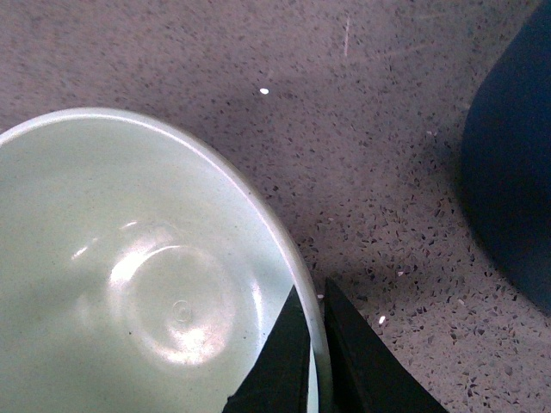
### what's the real distance pixel (260, 81) to pixel (190, 358)
Use m. A rough figure will do. Number only.
0.13

### From the camera, how far is pixel (83, 249) in m? A rough figure will do. Number only.
0.13

### Based on this photo, what's the distance between pixel (182, 39) and pixel (316, 90) in m? A rough figure will do. Number only.
0.08

### For the log: distance between pixel (83, 249) and pixel (278, 14) in m? A rough figure will do. Number only.
0.15

